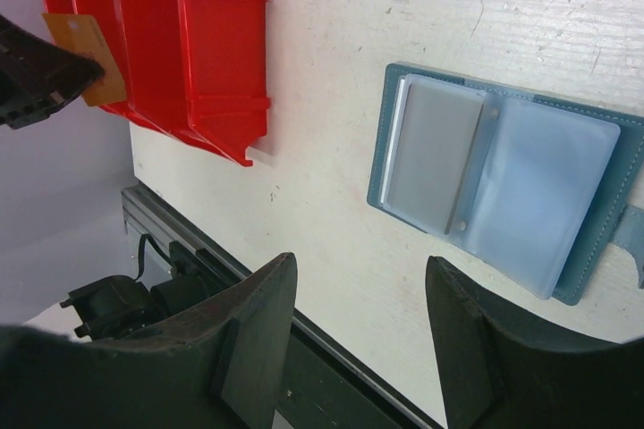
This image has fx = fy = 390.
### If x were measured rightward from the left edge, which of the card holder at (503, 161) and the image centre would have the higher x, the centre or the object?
The object.

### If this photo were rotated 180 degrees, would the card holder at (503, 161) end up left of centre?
Yes.

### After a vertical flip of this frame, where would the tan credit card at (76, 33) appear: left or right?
Left.

